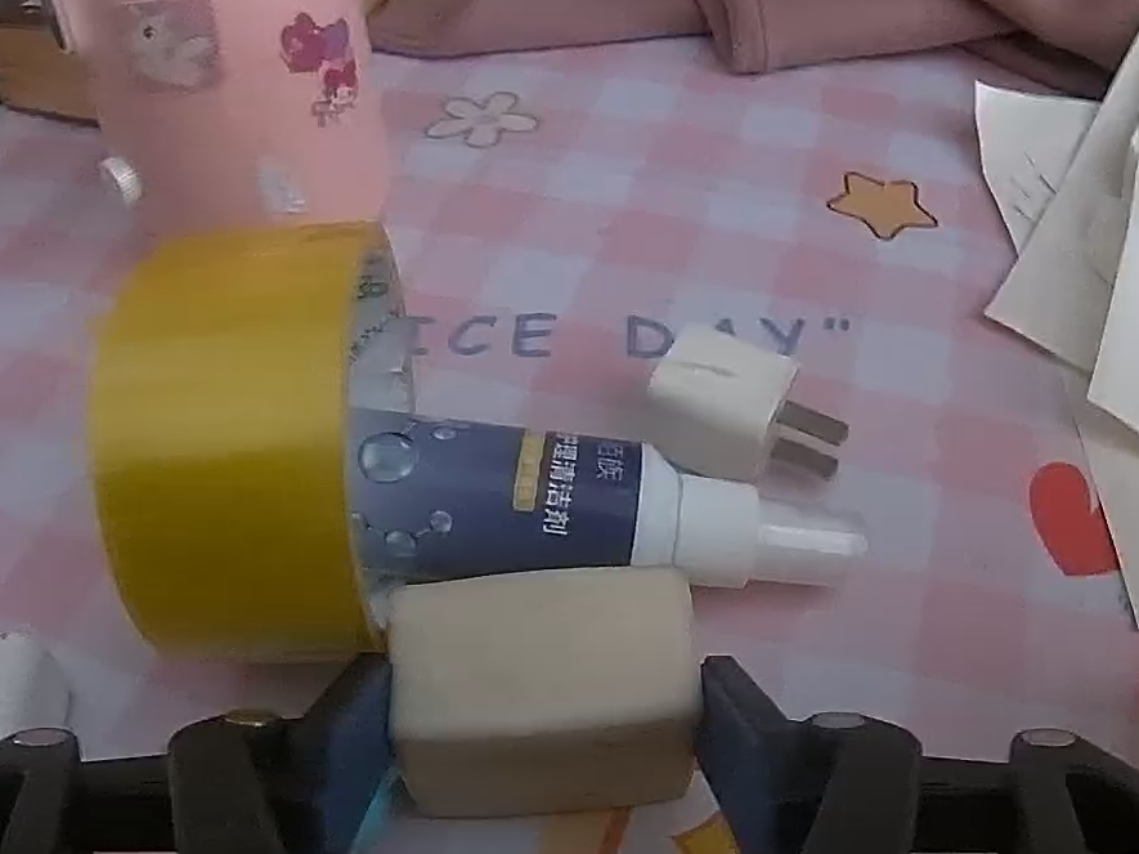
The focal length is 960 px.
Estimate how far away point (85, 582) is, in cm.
21.2
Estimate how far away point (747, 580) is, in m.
0.192
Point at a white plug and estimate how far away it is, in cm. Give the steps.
Position in the image: (725, 414)
Edge pixels: (650, 378), (830, 451)
Span in the image = √((830 − 650)² + (451 − 378)²) = 194 px
Actual span ≈ 4.3 cm
Depth = focal length × actual span ÷ span in the image = 960 × 4.3 ÷ 194 = 21.3 cm
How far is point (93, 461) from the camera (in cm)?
14.0
